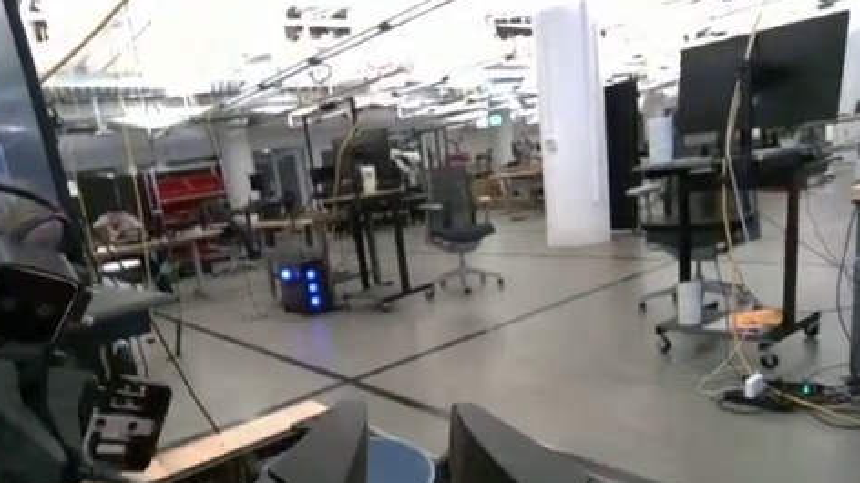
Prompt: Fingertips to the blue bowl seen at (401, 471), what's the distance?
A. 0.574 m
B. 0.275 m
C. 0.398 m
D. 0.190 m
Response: C

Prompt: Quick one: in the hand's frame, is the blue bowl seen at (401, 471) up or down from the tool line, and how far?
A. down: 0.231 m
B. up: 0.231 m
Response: A

